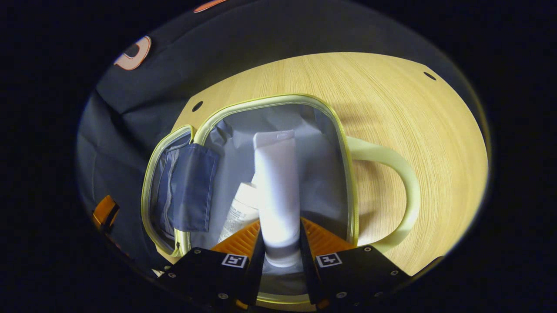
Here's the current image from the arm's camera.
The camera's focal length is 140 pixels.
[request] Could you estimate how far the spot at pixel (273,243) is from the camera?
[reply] About 0.097 m
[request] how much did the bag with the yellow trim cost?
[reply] can't tell from the photo
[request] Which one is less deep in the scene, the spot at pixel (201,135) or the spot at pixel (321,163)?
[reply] The spot at pixel (321,163)
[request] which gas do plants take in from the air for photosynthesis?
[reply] carbon dioxide
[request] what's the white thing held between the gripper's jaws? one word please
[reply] tube
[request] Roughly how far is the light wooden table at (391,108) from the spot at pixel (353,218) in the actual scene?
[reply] About 0.228 m
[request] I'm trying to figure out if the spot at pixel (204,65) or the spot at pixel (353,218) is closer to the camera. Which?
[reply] The spot at pixel (353,218)
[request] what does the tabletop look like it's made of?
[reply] light-coloured wood
